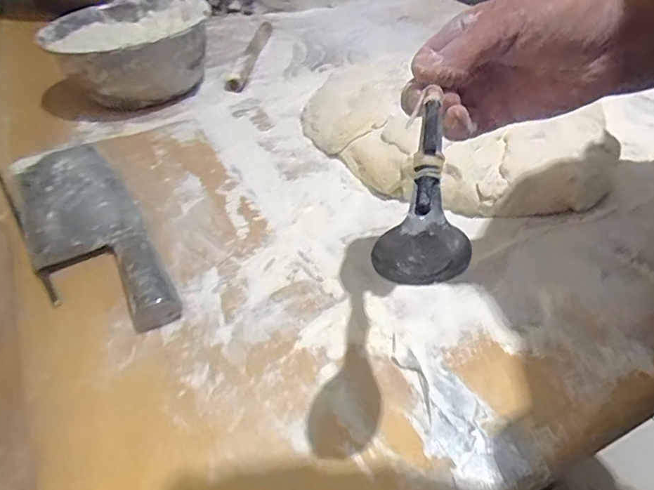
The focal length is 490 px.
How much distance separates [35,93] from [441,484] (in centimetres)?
71.2

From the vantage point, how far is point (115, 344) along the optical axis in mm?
336

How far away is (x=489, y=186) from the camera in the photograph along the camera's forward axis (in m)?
0.423

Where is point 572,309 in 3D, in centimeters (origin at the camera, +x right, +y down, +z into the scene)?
(17.2, 4.5, 34.0)

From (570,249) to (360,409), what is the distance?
22.5 cm

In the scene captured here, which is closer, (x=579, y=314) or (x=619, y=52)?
(x=619, y=52)

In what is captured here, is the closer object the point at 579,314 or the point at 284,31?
the point at 579,314

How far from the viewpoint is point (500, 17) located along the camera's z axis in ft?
0.855

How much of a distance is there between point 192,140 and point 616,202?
0.438m

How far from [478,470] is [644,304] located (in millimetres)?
180

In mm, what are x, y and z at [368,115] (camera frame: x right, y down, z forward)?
(44, -139, 522)

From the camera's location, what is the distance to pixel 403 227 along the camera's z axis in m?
0.235

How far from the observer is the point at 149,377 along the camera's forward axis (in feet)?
1.047

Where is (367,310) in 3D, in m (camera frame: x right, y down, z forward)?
(0.029, 0.048, 0.352)

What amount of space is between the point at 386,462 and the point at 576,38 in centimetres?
24.7

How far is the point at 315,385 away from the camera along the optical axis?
0.307 metres

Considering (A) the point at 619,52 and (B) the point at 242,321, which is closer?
(A) the point at 619,52

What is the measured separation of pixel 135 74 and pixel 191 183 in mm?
182

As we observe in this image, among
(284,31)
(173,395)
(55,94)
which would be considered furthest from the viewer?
(284,31)

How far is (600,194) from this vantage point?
43.9 centimetres

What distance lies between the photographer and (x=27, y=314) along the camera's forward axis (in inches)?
13.78

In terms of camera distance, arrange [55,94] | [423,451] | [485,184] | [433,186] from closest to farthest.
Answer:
[433,186] < [423,451] < [485,184] < [55,94]

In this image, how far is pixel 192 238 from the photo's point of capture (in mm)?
430
